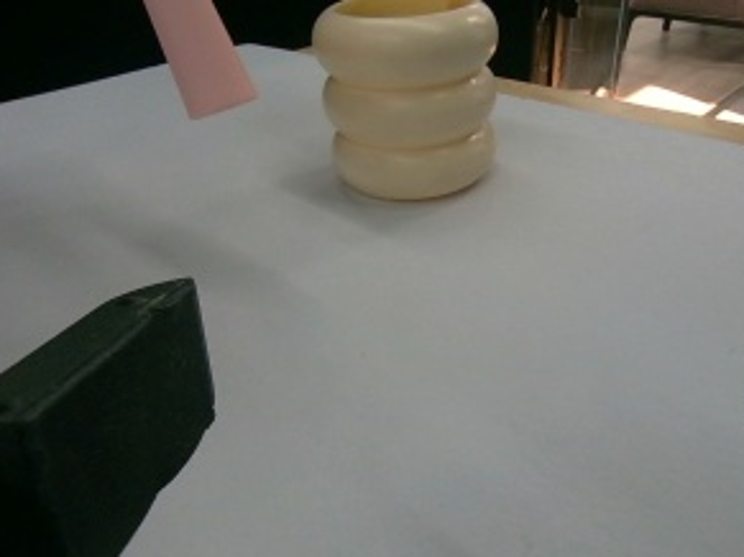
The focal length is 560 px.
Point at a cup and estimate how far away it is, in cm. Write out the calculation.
Pixel: (412, 100)
Opposite edges: (323, 100), (494, 100)
Apparent size = 494 − 323 = 171 px
True size ≈ 9.7 cm
Distance from the camera = focal length × true size / apparent size = 560 × 9.7 / 171 = 31.8 cm
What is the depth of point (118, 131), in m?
0.453
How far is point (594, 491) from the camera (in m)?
0.174
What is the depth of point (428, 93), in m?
0.295
